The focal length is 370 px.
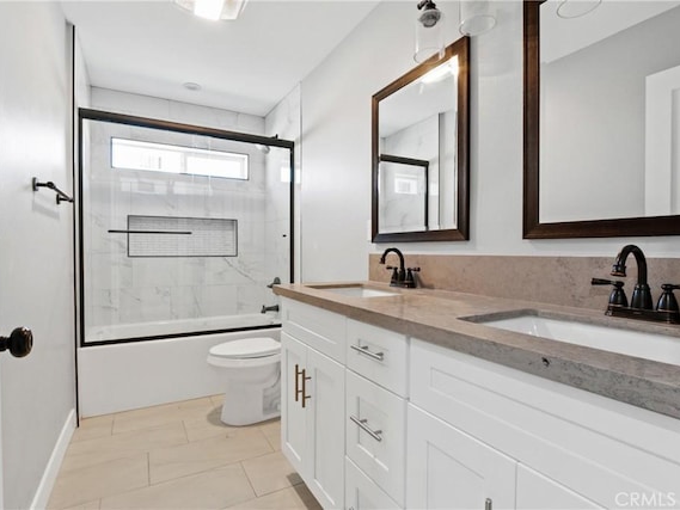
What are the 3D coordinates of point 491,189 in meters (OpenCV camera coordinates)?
(0.59, -0.26, 1.45)

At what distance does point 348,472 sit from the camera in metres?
1.24

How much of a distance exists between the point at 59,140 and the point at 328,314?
1.73 metres

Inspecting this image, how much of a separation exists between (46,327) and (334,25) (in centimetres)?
223

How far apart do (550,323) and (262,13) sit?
2199 mm

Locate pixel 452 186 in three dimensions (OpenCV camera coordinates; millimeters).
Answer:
(493, -299, 1628)

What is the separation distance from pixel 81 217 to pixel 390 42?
2232mm

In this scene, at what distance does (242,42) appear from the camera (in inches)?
96.5

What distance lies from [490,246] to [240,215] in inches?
104

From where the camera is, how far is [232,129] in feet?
12.1

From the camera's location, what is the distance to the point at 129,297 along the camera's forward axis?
3.14 meters

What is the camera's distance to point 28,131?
4.53 feet

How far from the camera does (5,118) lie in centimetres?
114

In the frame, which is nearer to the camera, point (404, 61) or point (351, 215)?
point (404, 61)

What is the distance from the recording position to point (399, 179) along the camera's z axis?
1959 millimetres

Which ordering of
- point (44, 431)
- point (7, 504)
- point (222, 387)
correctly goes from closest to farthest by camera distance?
point (7, 504) < point (44, 431) < point (222, 387)

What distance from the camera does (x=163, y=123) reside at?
9.04 feet

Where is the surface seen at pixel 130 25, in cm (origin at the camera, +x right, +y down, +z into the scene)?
(-128, -140, 227)

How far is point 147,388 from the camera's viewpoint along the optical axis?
2.57m

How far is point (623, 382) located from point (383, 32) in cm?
208

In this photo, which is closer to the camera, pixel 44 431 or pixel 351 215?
pixel 44 431

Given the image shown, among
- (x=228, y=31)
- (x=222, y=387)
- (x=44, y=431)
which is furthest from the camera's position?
(x=222, y=387)
